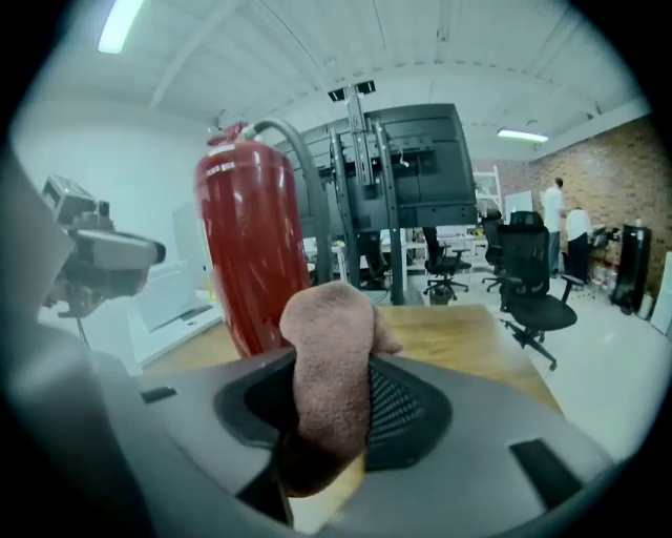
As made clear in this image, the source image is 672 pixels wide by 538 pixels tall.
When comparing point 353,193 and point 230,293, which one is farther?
point 353,193

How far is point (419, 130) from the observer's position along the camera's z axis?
0.60m

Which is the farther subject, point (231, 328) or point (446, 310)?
point (446, 310)

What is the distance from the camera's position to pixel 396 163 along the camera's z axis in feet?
2.15

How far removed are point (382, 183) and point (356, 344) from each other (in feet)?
2.58

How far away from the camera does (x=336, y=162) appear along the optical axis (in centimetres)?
66.1

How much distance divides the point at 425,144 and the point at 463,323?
0.74 m

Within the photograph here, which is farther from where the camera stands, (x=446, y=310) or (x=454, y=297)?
(x=454, y=297)

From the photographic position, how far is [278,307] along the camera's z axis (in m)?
0.16

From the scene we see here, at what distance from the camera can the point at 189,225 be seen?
103.7 cm

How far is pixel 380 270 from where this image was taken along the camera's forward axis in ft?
6.59

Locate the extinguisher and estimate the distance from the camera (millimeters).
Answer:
[248,253], 138 millimeters

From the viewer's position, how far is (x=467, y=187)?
594 mm

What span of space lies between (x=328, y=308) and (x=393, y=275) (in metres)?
0.67

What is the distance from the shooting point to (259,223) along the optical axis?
140 millimetres

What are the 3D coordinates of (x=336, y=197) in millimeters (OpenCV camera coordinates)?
(8, -371, 798)

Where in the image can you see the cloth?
(332, 357)

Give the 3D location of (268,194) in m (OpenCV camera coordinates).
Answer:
(-0.065, -0.071, 0.141)

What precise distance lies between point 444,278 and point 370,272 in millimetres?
1176
